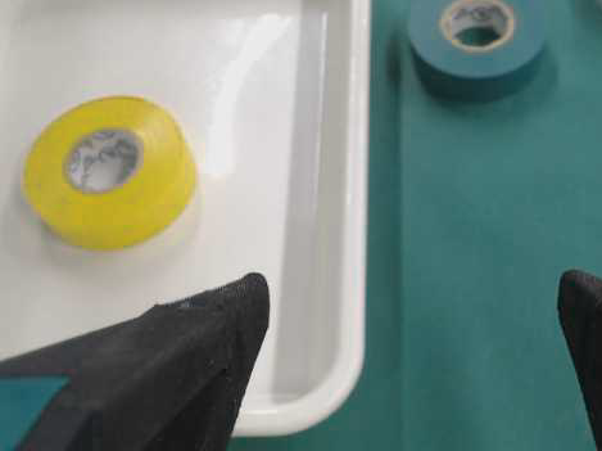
the yellow roll grip opening:
0.073 m
range to the yellow roll:
0.387 m
